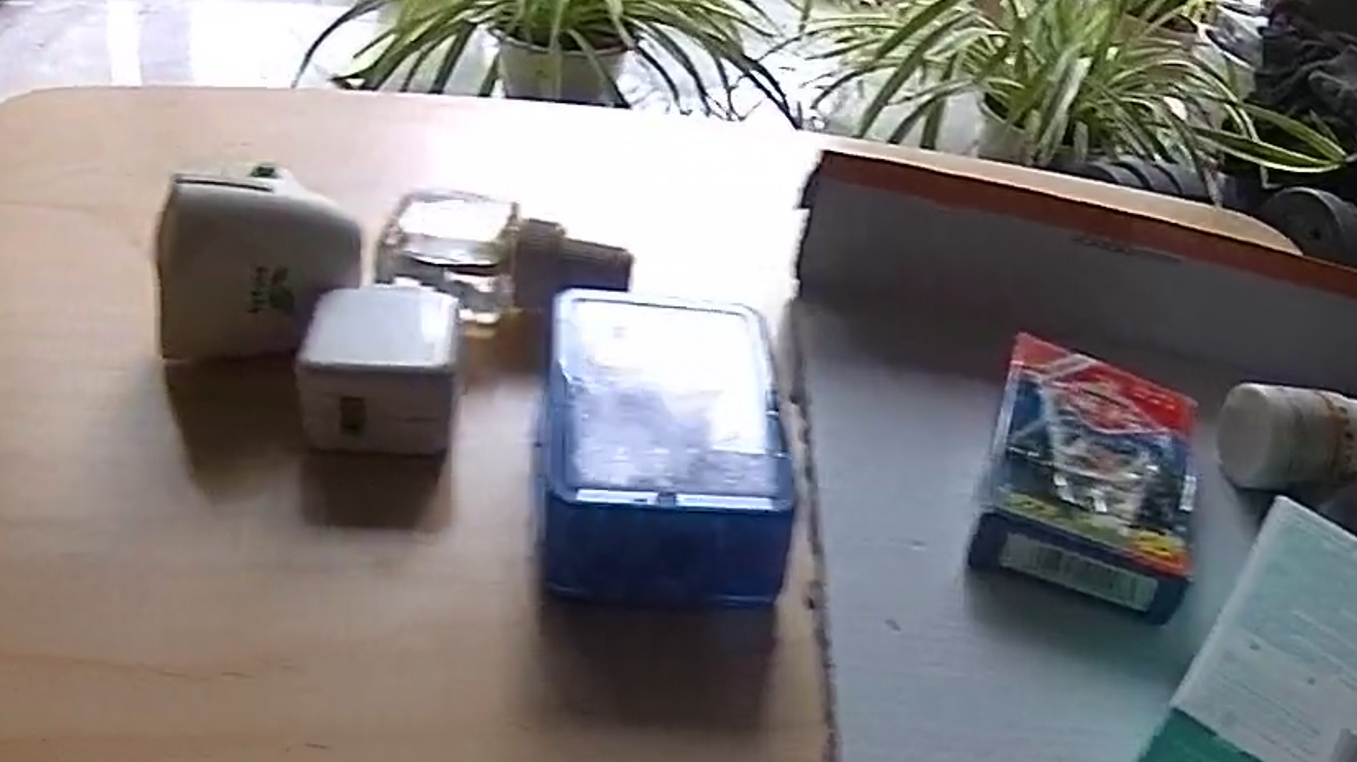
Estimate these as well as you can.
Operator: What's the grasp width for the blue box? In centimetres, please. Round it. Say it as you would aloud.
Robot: six centimetres
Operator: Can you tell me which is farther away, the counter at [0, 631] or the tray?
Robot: the tray
